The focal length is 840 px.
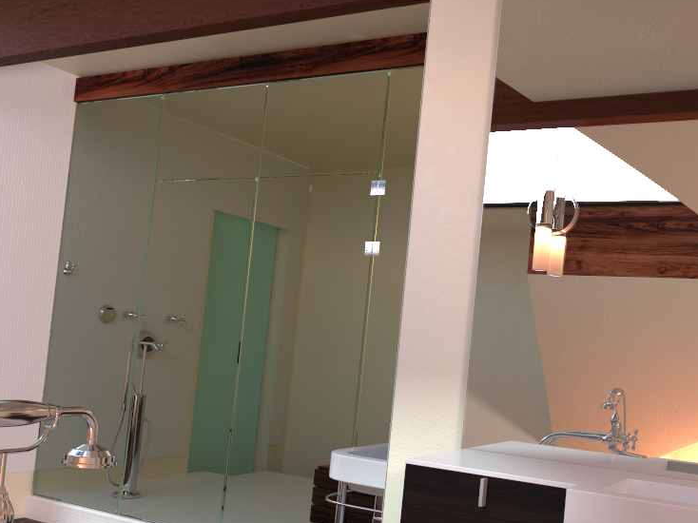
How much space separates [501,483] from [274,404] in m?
2.18

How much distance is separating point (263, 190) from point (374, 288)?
0.81 metres

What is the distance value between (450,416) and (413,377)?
0.16 meters

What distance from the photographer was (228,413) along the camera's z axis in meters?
4.06

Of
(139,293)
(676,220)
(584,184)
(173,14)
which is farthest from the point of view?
(139,293)

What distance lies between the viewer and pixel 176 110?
4526mm

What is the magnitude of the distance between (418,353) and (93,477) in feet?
8.92

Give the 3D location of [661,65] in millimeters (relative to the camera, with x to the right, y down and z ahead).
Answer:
(805, -505, 2199)

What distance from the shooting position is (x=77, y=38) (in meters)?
3.43

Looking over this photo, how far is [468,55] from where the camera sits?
2510 mm

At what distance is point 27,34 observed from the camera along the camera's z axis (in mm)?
3598

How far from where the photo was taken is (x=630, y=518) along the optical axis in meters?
1.65

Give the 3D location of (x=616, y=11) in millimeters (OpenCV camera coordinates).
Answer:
(715, -665, 2290)

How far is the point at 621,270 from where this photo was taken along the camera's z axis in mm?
2155

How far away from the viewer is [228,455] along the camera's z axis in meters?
4.04

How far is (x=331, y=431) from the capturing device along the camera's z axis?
12.3 feet

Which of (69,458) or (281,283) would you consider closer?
(69,458)

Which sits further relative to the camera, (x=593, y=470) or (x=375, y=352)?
(x=375, y=352)

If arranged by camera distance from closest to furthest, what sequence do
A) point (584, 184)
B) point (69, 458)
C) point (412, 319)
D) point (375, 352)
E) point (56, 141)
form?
1. point (69, 458)
2. point (584, 184)
3. point (412, 319)
4. point (375, 352)
5. point (56, 141)

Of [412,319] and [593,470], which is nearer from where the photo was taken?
[593,470]

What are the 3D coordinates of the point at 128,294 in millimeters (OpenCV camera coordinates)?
(-1170, 176, 4495)

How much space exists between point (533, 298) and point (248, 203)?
2.19 m

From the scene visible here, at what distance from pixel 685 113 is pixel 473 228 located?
624 mm
